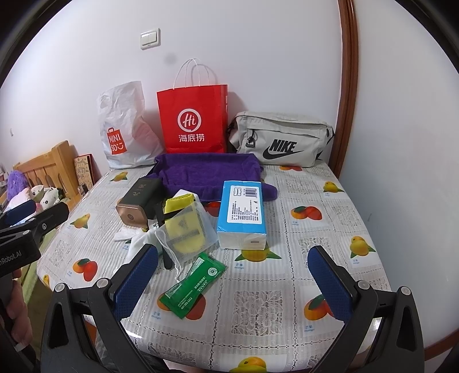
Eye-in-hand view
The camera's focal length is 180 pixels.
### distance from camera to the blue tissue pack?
33.2 cm from the camera.

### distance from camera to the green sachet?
26.9 cm from the camera.

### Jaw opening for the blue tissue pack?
Just about 8.6 cm.

